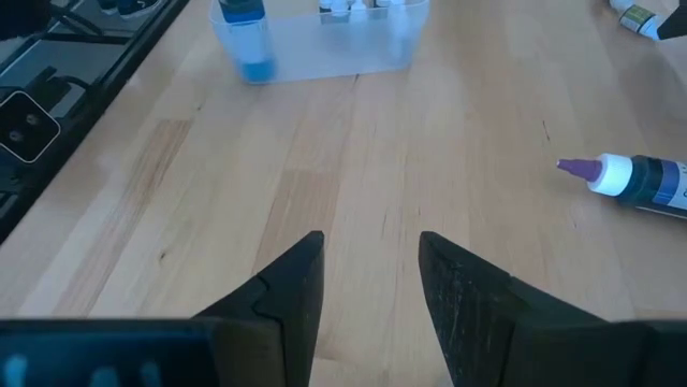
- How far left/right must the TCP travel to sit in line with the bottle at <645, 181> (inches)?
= 7.2 right
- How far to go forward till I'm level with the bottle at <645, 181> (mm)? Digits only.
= 112
